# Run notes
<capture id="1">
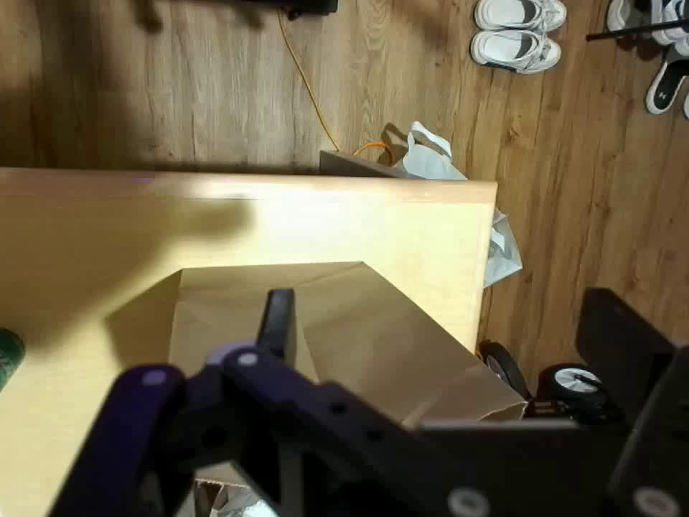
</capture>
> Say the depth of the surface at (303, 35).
Its depth is about 130 centimetres.
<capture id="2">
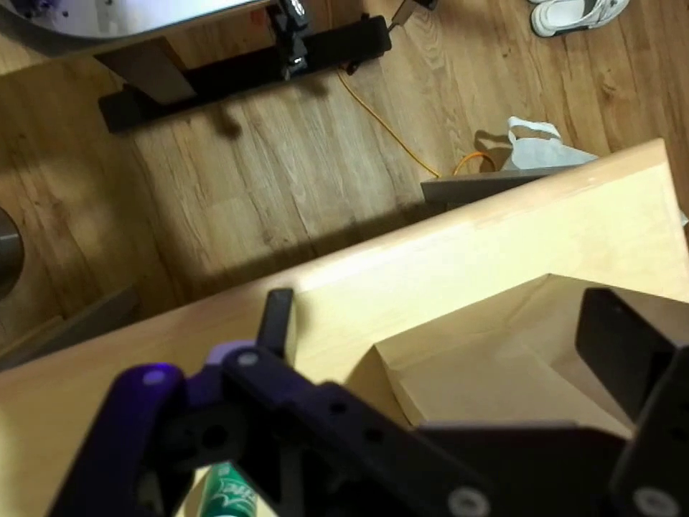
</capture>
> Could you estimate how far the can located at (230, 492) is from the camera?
Estimated at 50 centimetres.
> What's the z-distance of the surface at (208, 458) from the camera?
12 centimetres.
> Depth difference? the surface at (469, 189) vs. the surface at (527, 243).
Approximately 47 centimetres.
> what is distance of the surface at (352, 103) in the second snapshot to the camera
I'd say 130 centimetres.
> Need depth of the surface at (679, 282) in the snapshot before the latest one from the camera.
That's 186 centimetres.
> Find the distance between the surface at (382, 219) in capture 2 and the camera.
Somewhere near 135 centimetres.
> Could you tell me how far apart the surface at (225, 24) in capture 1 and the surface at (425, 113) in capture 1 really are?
About 56 centimetres.
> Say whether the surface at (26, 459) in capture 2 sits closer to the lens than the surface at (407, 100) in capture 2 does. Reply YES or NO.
YES
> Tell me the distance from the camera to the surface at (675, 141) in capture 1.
The camera is 169 centimetres from the surface at (675, 141) in capture 1.
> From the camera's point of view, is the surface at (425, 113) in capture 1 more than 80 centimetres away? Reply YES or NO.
YES
